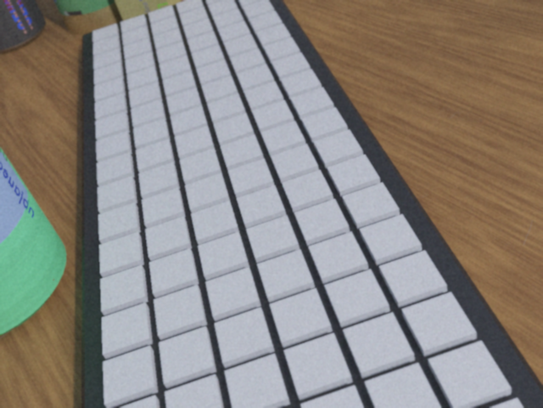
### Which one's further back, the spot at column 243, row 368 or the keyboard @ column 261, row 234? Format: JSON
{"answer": "keyboard @ column 261, row 234"}

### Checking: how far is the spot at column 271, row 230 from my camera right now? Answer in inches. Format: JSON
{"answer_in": 8.9}

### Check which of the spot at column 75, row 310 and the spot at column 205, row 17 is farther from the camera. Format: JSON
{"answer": "spot at column 205, row 17"}

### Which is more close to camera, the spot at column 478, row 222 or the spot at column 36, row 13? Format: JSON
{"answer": "spot at column 478, row 222"}

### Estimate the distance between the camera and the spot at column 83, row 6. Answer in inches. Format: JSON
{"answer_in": 16.8}

